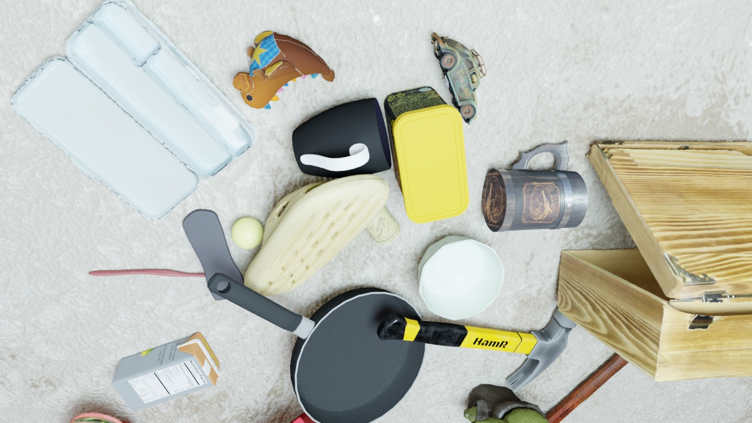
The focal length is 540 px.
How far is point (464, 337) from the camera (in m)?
0.772
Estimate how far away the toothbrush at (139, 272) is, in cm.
70.3
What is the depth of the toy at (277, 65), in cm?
59.8
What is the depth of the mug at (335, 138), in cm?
60.0
